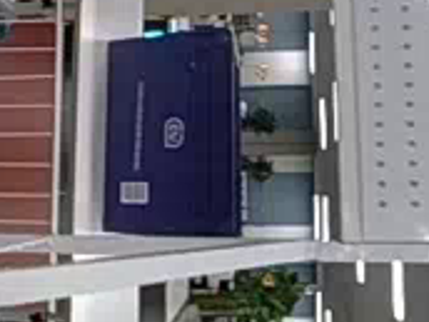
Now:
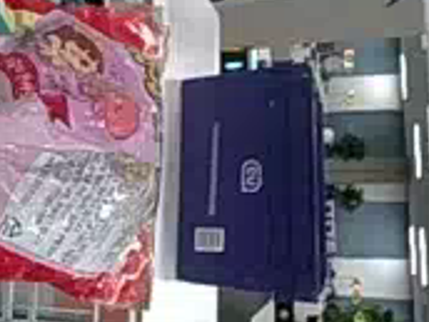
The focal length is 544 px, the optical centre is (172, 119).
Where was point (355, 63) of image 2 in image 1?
[268, 38]
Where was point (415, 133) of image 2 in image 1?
[321, 106]
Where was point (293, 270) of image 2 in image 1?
[212, 218]
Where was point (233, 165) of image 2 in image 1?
[156, 122]
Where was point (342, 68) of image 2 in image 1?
[256, 43]
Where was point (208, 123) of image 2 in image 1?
[134, 82]
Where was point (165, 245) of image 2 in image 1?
[93, 198]
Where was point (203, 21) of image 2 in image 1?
out of view
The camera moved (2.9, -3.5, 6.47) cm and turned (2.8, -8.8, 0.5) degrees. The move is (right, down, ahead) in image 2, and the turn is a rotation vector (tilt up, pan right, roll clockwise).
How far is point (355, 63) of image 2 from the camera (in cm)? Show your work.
In image 1: (268, 38)
Lens distortion: small
Without the rotation = (268, 38) rotated by (-2.8, 8.8, -0.5) degrees = (356, 61)
Shift in y = 61 - 63 = -2 px, too small to triangulate
Depth ≈ 767.6 cm
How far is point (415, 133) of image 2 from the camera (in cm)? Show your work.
In image 1: (321, 106)
Lens distortion: small
Without the rotation = (321, 106) rotated by (-2.8, 8.8, -0.5) degrees = (416, 131)
Shift in y = 131 - 133 = -2 px, too small to triangulate
Depth ≈ 730.4 cm
